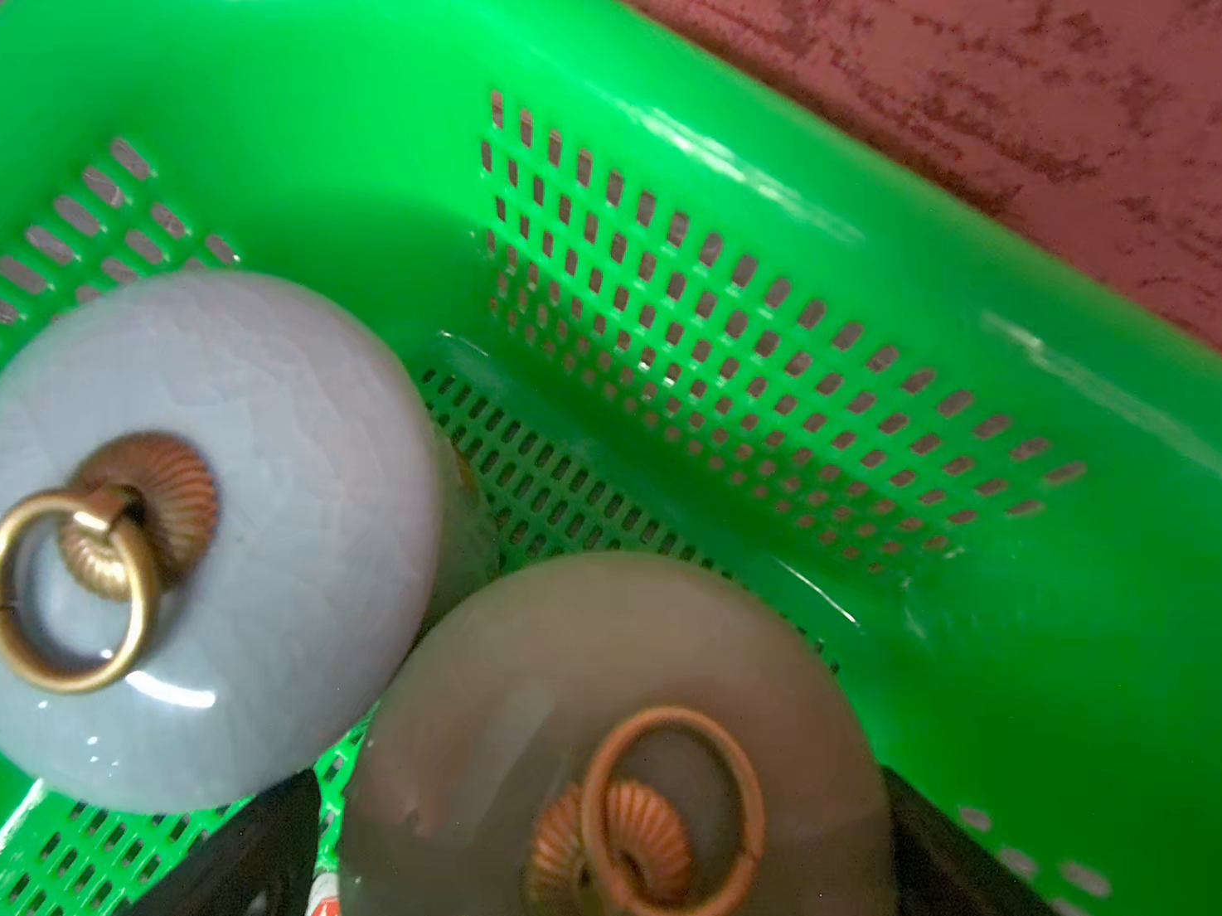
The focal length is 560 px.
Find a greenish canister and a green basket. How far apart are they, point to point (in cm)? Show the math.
Greenish canister: at (615, 689), depth ≈ 7.6 cm
Green basket: at (1166, 603), depth ≈ 9.6 cm
Difference across the image ≈ 9.7 cm
Depth difference = 9.6 − 7.6 = 2.0 cm
Straight-line distance = √(difference across the image² + depth difference²) = √(9.7² + 2.0²) = 9.9 cm
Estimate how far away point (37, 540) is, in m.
0.077
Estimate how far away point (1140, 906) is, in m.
0.098
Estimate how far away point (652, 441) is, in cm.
16.6
